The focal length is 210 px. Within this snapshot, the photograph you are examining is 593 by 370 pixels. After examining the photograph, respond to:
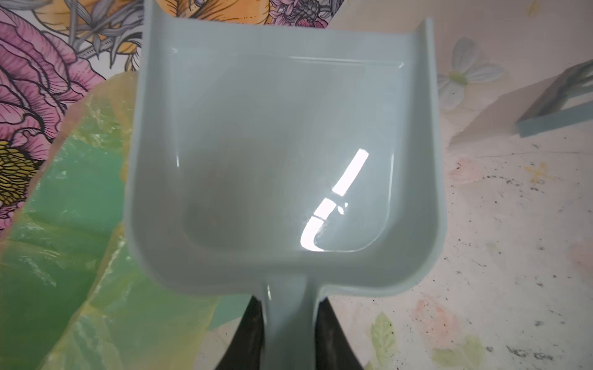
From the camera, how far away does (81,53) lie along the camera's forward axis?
256mm

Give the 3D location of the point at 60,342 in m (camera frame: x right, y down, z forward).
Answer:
(-0.125, 0.084, 0.114)

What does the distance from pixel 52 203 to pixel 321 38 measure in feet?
1.12

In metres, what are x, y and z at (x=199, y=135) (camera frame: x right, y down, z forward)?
(-0.042, -0.019, 0.098)

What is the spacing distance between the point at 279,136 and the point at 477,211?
0.935 feet

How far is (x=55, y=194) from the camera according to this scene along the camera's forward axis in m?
0.25

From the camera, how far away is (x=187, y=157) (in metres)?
0.10

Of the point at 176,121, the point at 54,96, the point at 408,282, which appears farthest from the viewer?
the point at 54,96

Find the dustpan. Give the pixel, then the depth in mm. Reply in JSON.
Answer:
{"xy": [282, 153], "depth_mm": 100}

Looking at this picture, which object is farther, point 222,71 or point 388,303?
point 388,303

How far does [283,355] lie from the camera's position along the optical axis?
6.9 cm

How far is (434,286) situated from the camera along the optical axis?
0.25 m

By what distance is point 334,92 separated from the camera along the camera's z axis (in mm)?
103

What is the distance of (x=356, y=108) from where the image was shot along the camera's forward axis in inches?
4.05

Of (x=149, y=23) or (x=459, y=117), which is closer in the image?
(x=149, y=23)

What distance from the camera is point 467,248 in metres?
0.25

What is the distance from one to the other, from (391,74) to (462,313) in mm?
271

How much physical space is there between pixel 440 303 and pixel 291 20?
20.05 inches
